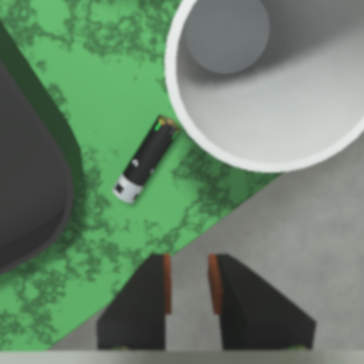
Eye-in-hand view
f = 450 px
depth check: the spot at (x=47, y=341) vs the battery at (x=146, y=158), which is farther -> Farther: the spot at (x=47, y=341)
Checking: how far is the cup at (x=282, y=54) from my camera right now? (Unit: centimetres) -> Approximately 20.8 cm.
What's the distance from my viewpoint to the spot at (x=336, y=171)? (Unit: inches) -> Approximately 42.7 in.
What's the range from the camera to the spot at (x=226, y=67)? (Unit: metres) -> Its depth is about 0.231 m.
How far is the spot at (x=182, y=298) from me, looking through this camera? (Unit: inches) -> Estimated at 47.4 in.
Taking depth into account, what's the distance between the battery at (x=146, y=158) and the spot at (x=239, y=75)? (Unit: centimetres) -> Around 6.4 cm, point to point.
